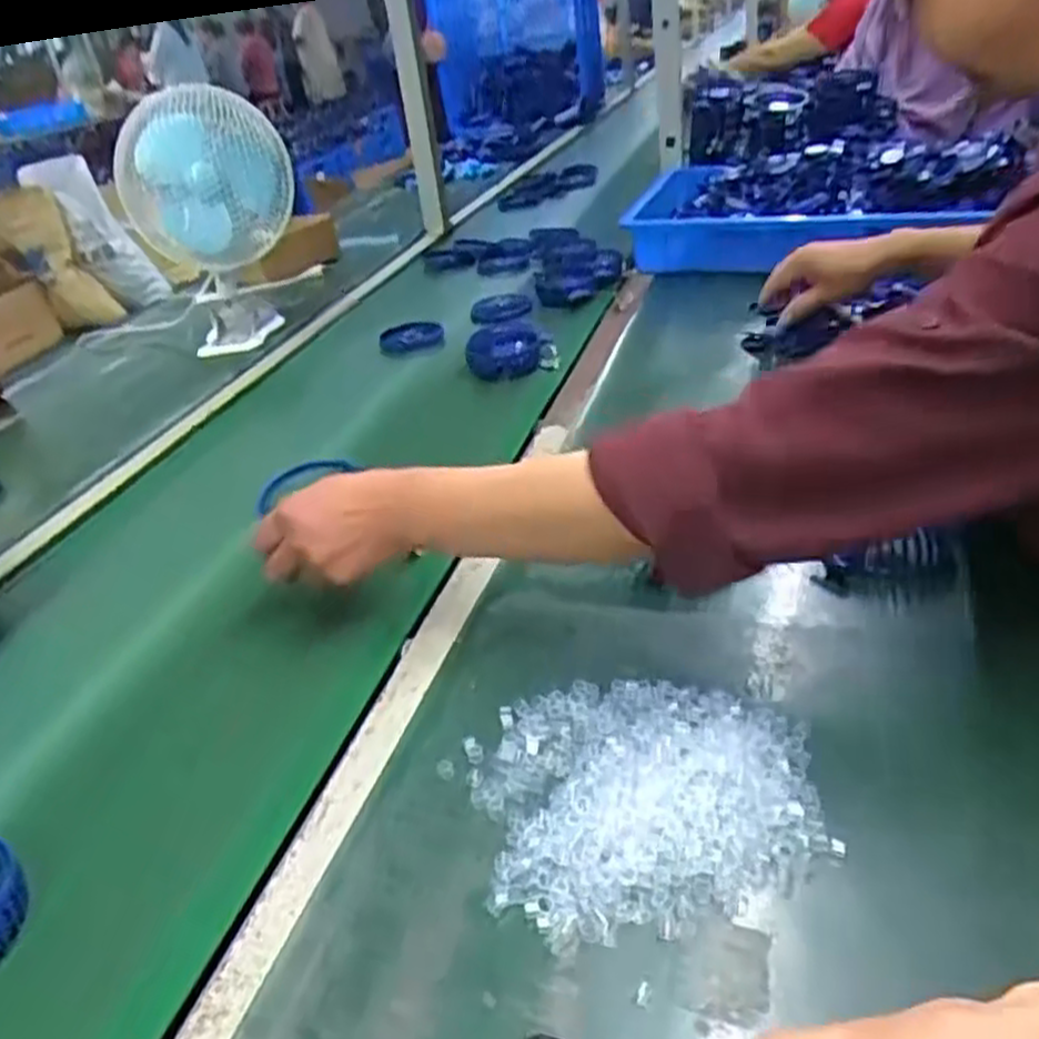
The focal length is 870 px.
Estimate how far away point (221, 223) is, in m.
1.098
